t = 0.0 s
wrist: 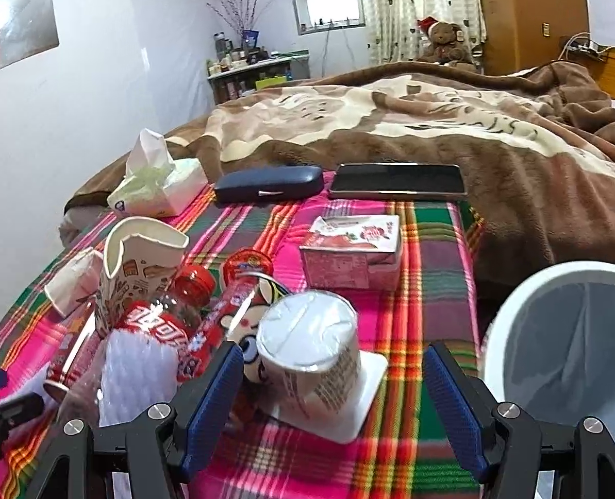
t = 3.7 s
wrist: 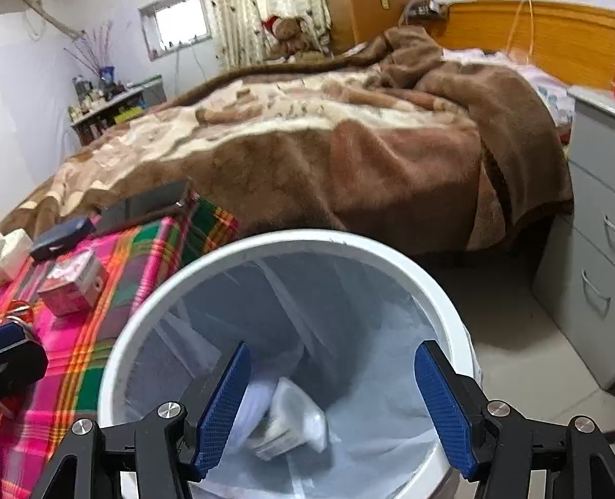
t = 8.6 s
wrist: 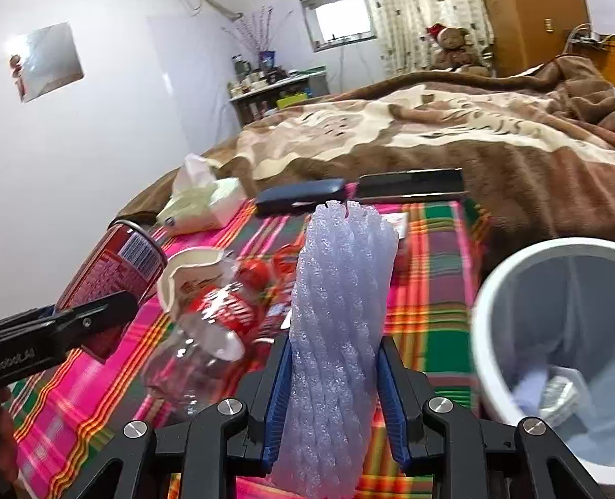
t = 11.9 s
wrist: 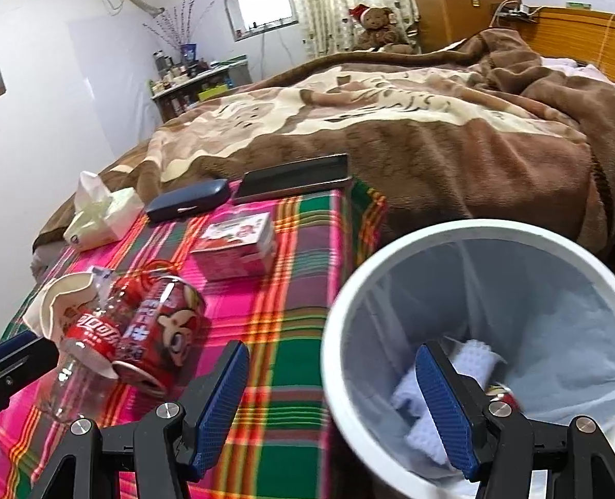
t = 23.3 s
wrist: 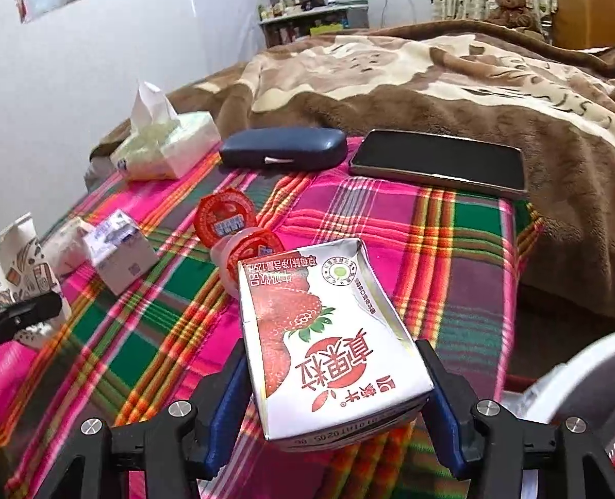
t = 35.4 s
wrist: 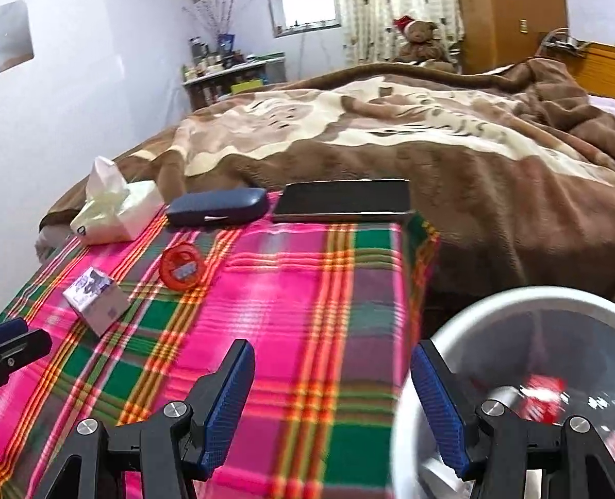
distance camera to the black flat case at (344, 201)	357mm
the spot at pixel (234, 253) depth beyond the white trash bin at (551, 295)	131mm
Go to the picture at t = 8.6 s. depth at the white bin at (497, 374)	164mm
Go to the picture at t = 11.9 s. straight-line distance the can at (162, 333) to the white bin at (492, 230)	285mm
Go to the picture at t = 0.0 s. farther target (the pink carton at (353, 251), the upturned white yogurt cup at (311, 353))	the pink carton
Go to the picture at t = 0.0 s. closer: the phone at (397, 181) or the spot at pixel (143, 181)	the phone at (397, 181)
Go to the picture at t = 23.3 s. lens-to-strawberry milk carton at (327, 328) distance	99mm
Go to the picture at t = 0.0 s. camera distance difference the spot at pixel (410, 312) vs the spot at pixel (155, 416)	138mm
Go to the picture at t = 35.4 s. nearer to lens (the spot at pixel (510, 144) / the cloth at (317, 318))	the cloth at (317, 318)
